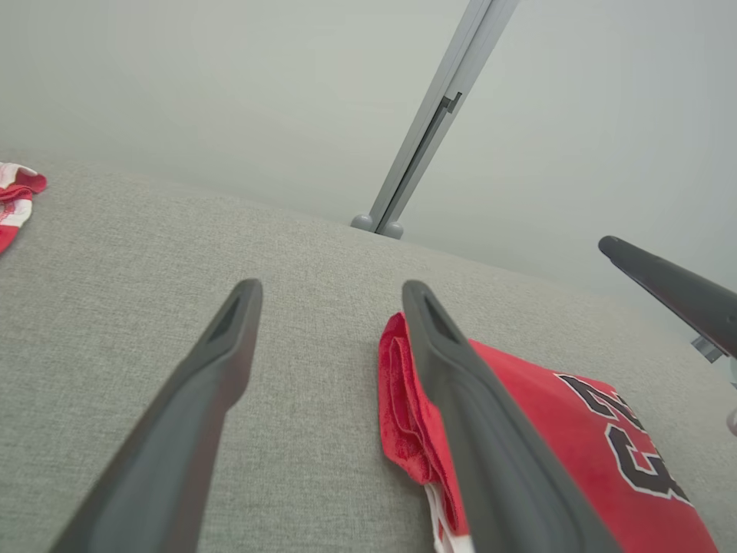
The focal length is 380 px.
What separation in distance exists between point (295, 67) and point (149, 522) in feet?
2.04

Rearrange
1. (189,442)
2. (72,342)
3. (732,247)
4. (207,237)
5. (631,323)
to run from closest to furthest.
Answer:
(189,442)
(72,342)
(207,237)
(631,323)
(732,247)

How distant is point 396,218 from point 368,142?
0.564 ft

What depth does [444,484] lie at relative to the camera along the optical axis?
0.18 metres

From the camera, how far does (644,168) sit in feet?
2.44

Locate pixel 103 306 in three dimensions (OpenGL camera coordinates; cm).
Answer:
(-16.5, -1.9, -22.1)

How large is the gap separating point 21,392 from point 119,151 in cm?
57.2

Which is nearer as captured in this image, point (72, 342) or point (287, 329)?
point (72, 342)

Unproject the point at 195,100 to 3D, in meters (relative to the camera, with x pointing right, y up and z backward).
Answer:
(-0.275, 0.281, -0.566)

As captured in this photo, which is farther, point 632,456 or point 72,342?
point 632,456

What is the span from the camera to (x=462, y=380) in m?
0.07

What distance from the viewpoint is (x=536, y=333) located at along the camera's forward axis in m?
0.39

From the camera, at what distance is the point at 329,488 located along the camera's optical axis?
197 millimetres

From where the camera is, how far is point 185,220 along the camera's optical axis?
325 mm

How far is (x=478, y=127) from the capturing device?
0.66 meters

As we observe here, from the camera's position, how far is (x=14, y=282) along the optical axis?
20.8 centimetres

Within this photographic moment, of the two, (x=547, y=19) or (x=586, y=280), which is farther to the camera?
(x=586, y=280)

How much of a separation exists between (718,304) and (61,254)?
1.244ft

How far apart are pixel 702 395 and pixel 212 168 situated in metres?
0.78

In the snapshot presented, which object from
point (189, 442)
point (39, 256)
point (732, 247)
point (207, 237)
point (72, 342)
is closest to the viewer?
point (189, 442)

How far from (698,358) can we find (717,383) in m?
0.05

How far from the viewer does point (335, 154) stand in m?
0.65

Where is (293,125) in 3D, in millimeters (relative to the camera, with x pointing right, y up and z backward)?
(-125, 253, -611)
